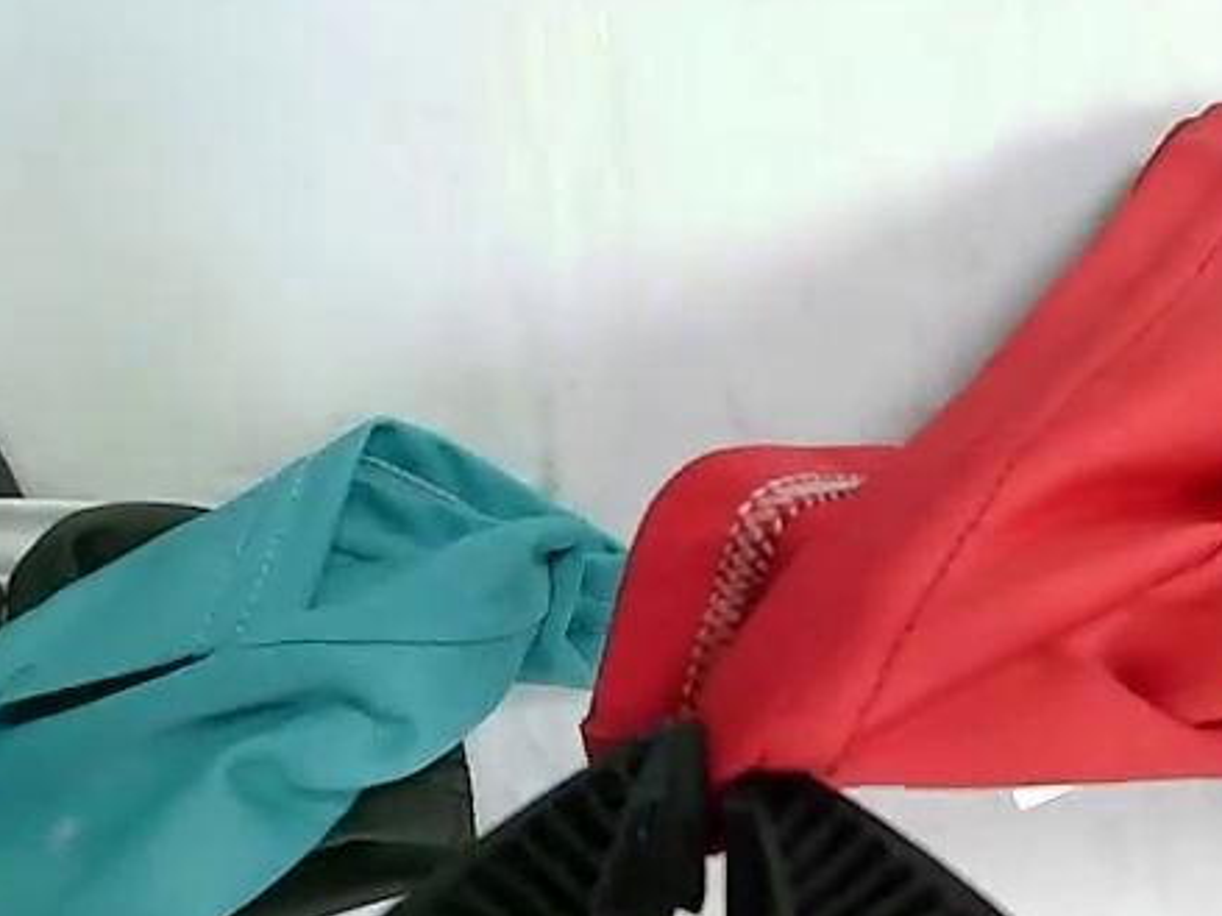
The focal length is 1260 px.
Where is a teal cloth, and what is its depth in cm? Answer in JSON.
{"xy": [112, 769], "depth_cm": 20.1}
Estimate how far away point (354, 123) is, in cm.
24.4
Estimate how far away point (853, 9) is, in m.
0.235
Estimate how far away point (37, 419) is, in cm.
25.2
